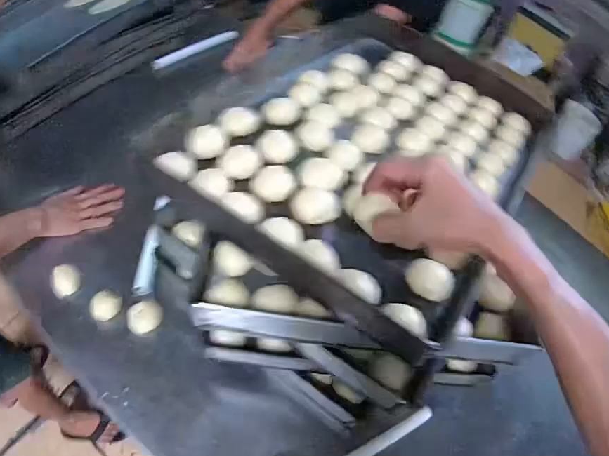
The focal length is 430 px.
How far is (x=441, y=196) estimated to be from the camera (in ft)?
1.063

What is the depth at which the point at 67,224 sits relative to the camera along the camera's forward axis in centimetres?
68.6

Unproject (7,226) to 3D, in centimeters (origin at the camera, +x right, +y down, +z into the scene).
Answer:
(-55.3, -2.7, 66.9)

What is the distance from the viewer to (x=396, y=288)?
0.451 meters

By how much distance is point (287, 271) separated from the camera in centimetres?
44.4

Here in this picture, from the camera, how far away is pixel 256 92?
2.097 ft

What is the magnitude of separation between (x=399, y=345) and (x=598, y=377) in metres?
0.199

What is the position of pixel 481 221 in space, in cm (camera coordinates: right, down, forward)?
(13.6, -0.8, 31.7)

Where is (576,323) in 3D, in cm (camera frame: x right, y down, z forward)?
(20.5, 6.6, 27.4)

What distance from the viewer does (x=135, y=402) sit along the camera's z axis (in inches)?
21.79

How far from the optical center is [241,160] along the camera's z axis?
533mm

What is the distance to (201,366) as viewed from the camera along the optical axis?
1.958ft

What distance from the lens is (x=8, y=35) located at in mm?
870
